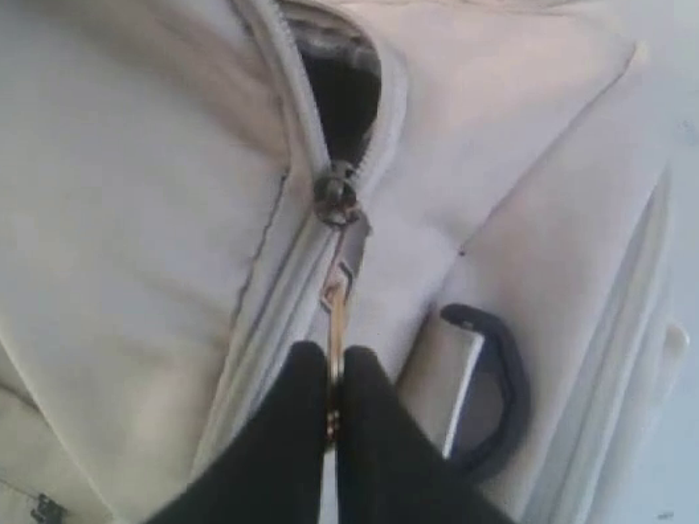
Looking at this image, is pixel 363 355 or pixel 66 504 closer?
pixel 363 355

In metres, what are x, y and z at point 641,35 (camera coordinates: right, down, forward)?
(0.150, -0.117, 0.337)

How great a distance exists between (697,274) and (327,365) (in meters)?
0.279

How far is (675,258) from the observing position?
1.074 ft

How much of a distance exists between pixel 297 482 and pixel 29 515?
0.843 ft

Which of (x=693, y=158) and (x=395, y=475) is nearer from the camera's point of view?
(x=395, y=475)

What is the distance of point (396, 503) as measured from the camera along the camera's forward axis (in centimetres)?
7.3

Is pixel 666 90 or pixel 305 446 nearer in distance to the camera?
pixel 305 446

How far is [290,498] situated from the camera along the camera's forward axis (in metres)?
0.073

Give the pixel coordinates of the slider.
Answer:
(335, 192)

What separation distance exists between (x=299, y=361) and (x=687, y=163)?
0.956ft

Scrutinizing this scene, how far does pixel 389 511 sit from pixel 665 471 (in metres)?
0.300

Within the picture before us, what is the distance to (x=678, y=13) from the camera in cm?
33.5

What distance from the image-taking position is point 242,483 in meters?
0.075

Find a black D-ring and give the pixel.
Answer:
(509,383)

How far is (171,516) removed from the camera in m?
0.068

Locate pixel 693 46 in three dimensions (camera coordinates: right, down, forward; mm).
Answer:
(175, -110, 333)

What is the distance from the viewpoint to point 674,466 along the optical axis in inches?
12.74

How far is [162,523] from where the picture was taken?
67 millimetres
